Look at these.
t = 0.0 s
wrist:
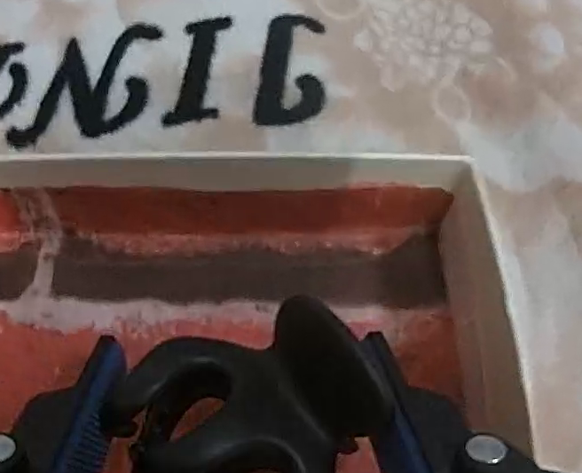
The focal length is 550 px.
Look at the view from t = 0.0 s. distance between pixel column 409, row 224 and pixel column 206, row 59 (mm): 98
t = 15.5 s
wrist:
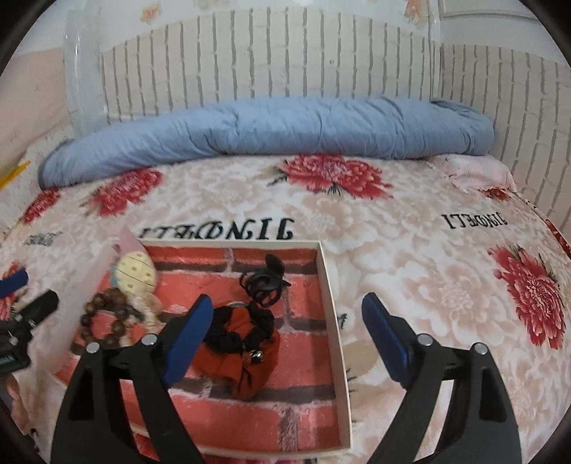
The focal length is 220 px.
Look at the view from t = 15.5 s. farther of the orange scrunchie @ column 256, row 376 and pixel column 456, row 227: pixel column 456, row 227
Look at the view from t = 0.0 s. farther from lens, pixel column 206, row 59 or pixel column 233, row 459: pixel column 206, row 59
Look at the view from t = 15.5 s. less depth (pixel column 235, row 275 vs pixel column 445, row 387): pixel column 445, row 387
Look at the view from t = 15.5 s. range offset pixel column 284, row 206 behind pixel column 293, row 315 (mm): 163
